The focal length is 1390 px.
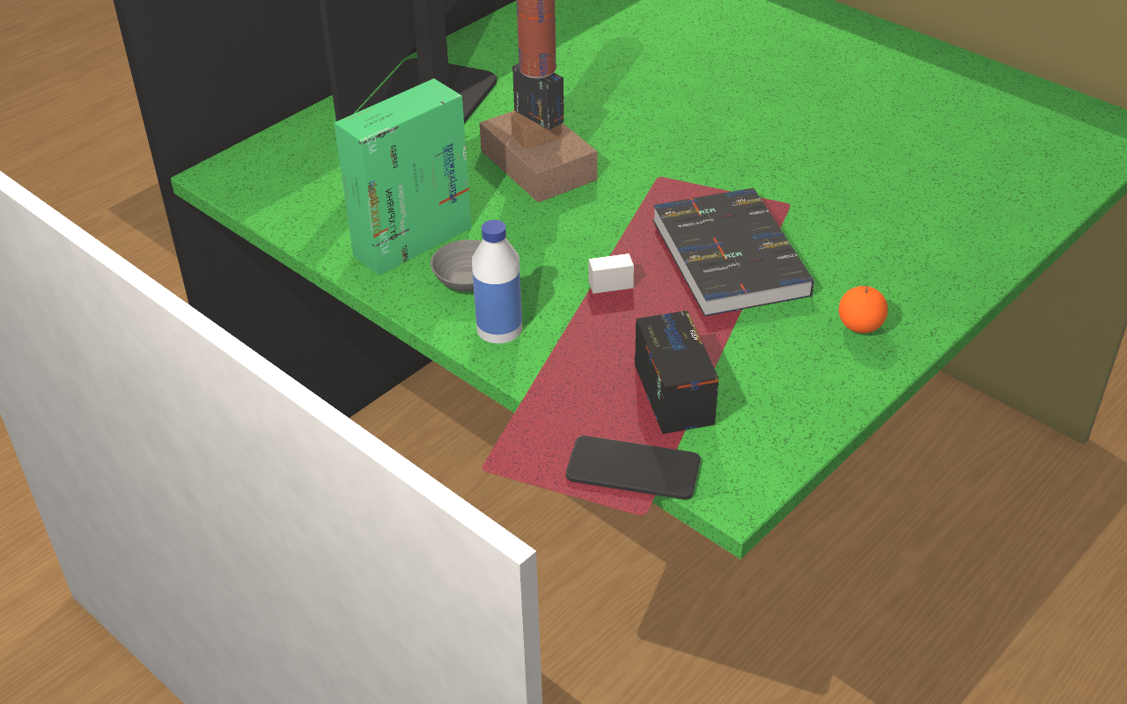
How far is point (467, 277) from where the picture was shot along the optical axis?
1.886 m

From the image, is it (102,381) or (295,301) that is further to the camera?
(295,301)

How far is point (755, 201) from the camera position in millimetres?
1968

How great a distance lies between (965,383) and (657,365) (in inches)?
50.27

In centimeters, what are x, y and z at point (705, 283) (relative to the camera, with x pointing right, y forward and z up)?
(18.8, 183.2, 9.0)

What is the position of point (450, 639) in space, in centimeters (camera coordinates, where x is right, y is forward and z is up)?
(-10.8, 132.6, -27.5)

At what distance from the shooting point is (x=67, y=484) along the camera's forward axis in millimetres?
2008

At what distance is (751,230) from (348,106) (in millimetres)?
597

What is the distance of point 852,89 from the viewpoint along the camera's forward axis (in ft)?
7.369

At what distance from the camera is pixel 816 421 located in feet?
5.497

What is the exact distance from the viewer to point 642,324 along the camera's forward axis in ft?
5.556

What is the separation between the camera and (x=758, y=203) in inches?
77.37

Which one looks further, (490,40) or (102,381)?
(490,40)

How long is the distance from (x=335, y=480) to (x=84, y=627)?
3.905 feet

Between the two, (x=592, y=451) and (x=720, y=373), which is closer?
(x=592, y=451)

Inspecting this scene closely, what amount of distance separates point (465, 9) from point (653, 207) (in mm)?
624

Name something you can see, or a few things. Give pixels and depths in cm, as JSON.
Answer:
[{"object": "monitor", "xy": [383, 44], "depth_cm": 203.4}, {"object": "phone", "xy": [633, 467], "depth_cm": 161.0}]

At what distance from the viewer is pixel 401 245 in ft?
6.230
